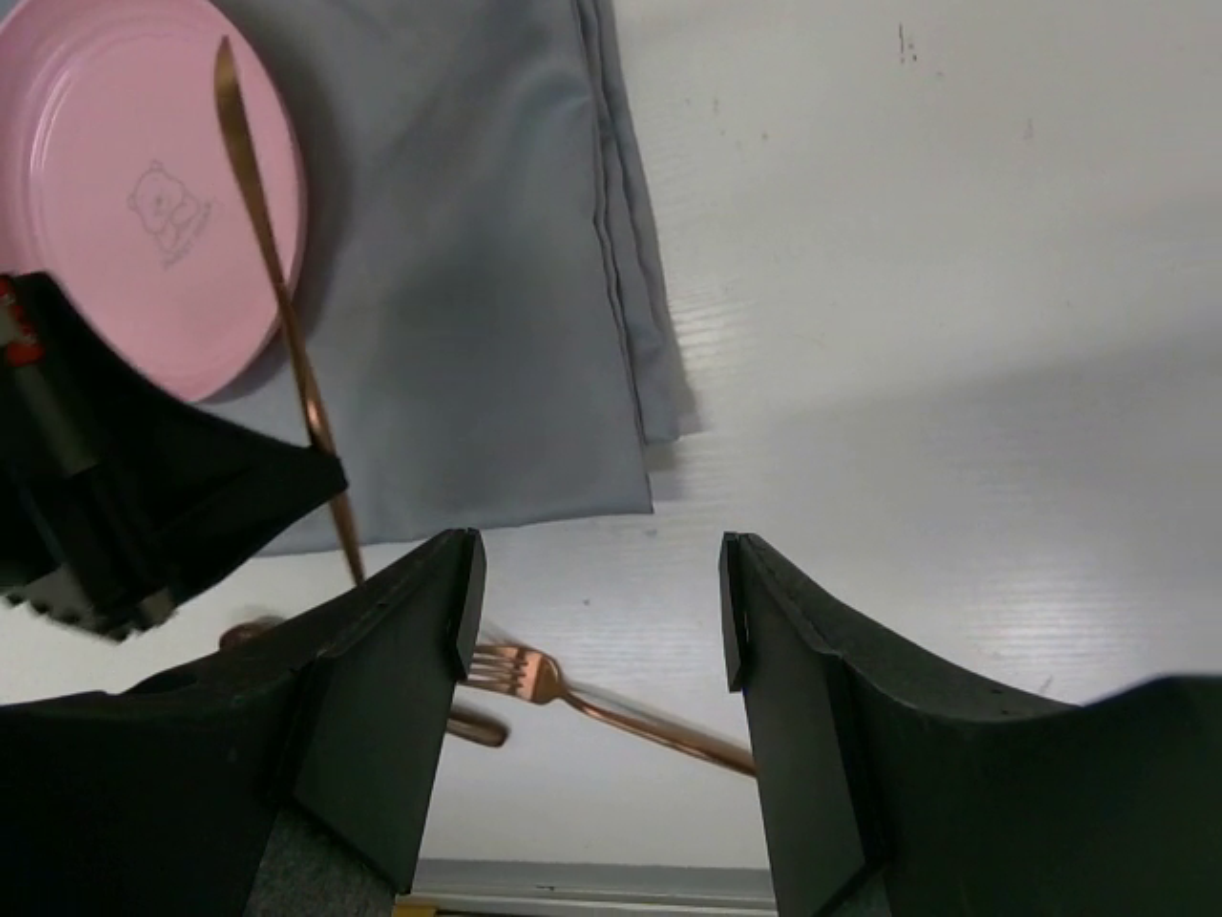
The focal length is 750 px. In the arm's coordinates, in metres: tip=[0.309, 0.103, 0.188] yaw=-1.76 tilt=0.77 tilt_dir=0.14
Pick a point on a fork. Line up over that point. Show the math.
Fork: at (573, 700)
Going straight down, the gripper lands at: (742, 438)
Error right in the image ≈ -0.076 m
Error up in the image ≈ -0.128 m
Image right, in the arm's axes = (cos(yaw), sin(yaw)) = (cos(-1.76), sin(-1.76)) = (-0.188, -0.982)
Image up, in the arm's axes = (-sin(yaw), cos(yaw)) = (0.982, -0.188)
Move = error right * image right + error up * image up = -0.076 * (-0.188, -0.982) + (-0.128) * (0.982, -0.188) = (-0.111, 0.099) m
New position = tip + move = (0.309, 0.103) + (-0.111, 0.099) = (0.198, 0.202) m
Length of the move = sqrt((-0.111)^2 + 0.099^2) = 0.149 m
Lined up to begin with (within 0.02 m)? 0.149 >= 0.02, so no
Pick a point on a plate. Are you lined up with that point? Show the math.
Plate: at (136, 191)
Going straight down, the gripper lands at: (742, 438)
Error right in the image ≈ -0.298 m
Error up in the image ≈ 0.113 m
Image right, in the arm's axes = (cos(yaw), sin(yaw)) = (cos(-1.76), sin(-1.76)) = (-0.188, -0.982)
Image up, in the arm's axes = (-sin(yaw), cos(yaw)) = (0.982, -0.188)
Move = error right * image right + error up * image up = -0.298 * (-0.188, -0.982) + 0.113 * (0.982, -0.188) = (0.167, 0.271) m
New position = tip + move = (0.309, 0.103) + (0.167, 0.271) = (0.476, 0.374) m
Length of the move = sqrt(0.167^2 + 0.271^2) = 0.318 m
Lined up (within 0.02 m)? 0.318 >= 0.02, so no
